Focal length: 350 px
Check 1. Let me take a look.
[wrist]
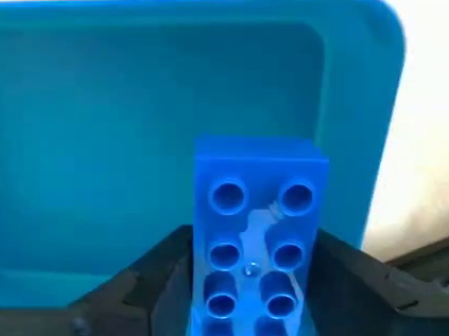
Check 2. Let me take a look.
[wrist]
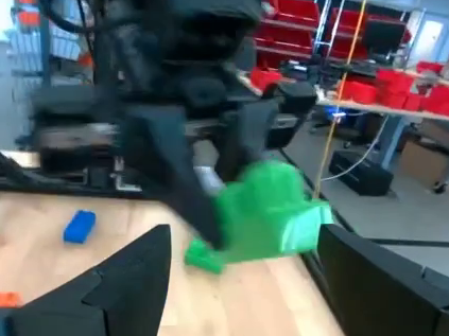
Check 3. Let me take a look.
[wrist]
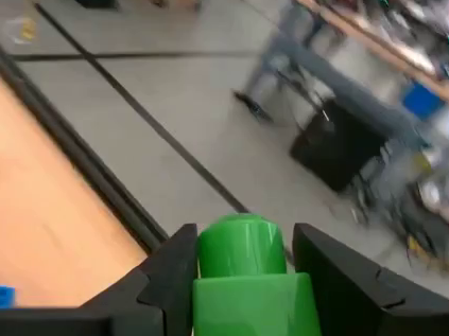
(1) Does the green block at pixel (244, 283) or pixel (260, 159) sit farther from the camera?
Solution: Pixel (260, 159) is deeper.
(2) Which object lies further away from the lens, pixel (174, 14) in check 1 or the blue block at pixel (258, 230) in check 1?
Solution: Pixel (174, 14) in check 1 sits farther back.
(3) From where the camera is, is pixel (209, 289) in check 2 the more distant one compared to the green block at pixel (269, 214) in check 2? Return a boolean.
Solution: True
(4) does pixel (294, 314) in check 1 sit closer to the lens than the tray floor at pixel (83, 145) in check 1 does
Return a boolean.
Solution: True
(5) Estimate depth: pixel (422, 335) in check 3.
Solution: I'd say 4.8 cm.
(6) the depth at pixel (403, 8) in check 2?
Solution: Depth: 454.7 cm.
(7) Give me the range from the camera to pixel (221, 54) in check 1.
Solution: Looks like 17.3 cm.
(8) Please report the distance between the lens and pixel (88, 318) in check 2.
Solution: 5.2 cm, roughly.
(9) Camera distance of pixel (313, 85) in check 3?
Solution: It's roughly 272.1 cm from the lens.
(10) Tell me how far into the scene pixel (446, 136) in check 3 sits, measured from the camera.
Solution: Around 271.6 cm.
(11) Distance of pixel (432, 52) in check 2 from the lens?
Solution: The depth is 472.7 cm.
